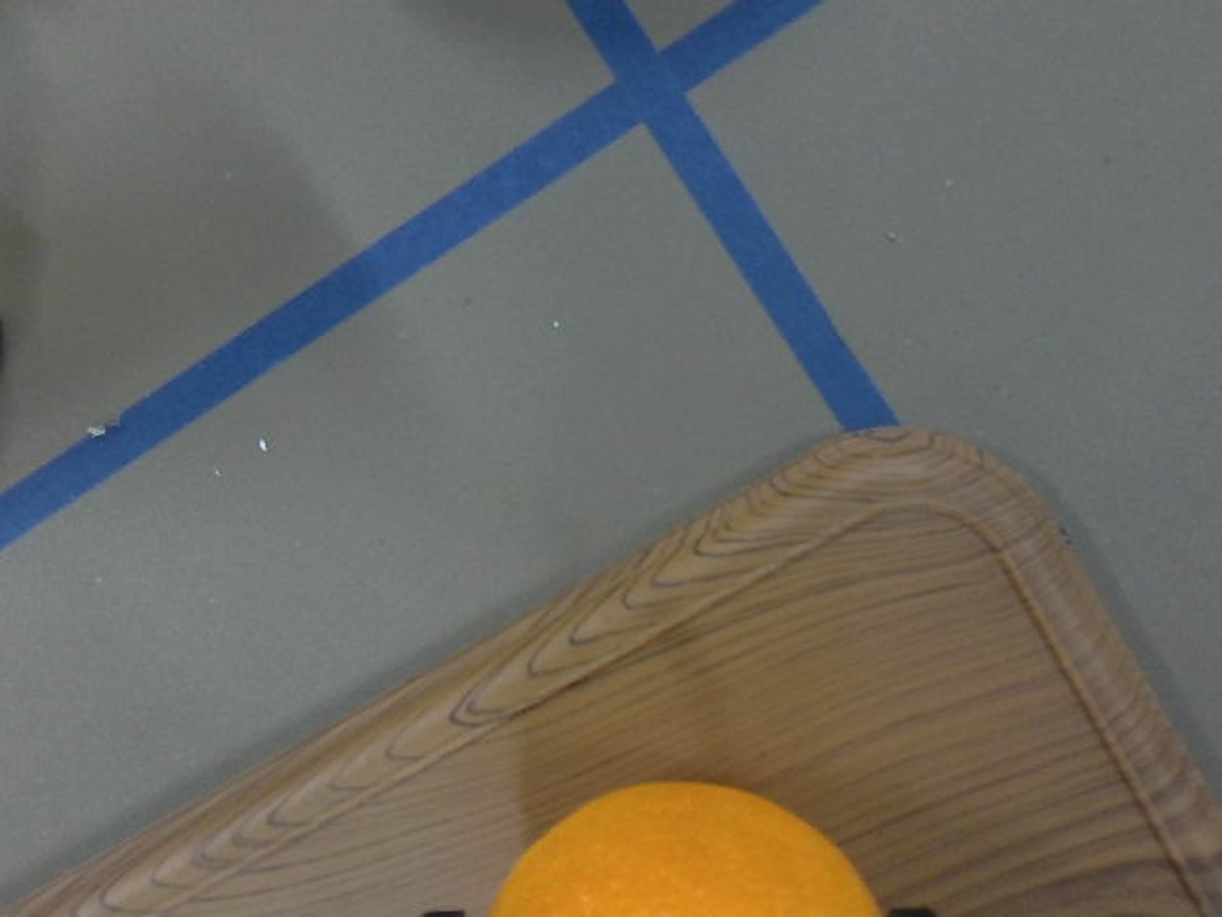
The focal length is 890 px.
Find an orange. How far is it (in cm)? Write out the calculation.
Location: (652, 849)
Edges: (527, 849), (839, 849)
Size in pixels = 839 - 527 = 312 px
Actual size ≈ 5.2 cm
Distance = focal length × actual size / size in pixels = 890 × 5.2 / 312 = 14.8 cm
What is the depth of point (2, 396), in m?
0.19
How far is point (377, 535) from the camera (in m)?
0.18
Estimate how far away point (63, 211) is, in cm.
18.7
